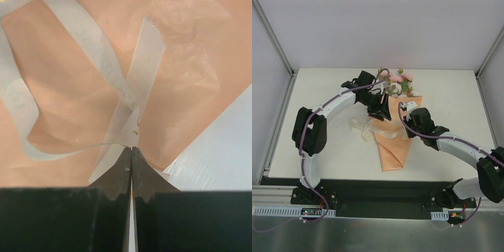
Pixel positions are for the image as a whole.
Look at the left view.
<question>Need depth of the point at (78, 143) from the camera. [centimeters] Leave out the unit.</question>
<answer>19</answer>
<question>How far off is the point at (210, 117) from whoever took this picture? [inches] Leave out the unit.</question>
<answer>8</answer>
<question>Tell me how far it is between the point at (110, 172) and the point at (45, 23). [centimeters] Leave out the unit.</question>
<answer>17</answer>
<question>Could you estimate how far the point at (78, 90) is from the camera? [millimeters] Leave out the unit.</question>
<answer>194</answer>
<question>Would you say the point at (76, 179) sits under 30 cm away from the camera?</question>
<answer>Yes.</answer>
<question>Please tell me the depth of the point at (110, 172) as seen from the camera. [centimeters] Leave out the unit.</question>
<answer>10</answer>
